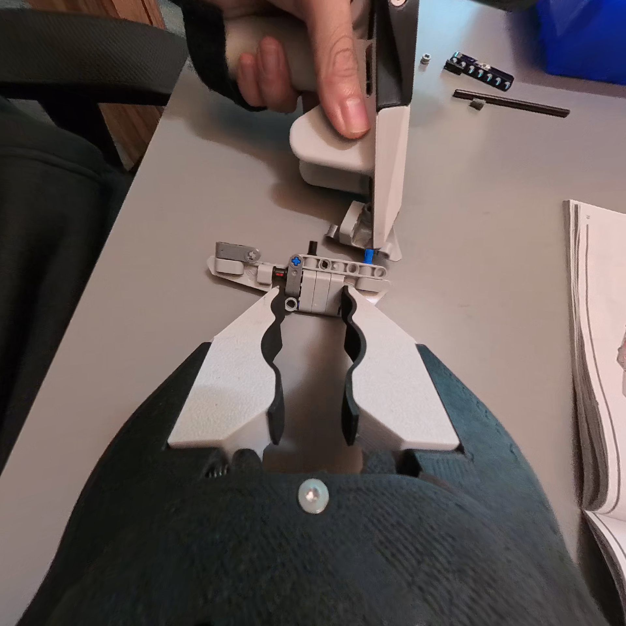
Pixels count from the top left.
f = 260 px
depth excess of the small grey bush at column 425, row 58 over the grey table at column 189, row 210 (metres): 0.050
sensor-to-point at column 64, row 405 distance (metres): 0.133
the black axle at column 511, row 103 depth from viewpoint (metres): 0.214
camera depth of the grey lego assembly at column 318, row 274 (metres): 0.145
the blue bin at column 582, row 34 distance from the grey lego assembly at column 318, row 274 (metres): 0.286
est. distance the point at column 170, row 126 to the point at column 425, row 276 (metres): 0.207
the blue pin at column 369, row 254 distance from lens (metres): 0.150
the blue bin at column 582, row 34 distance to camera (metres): 0.202
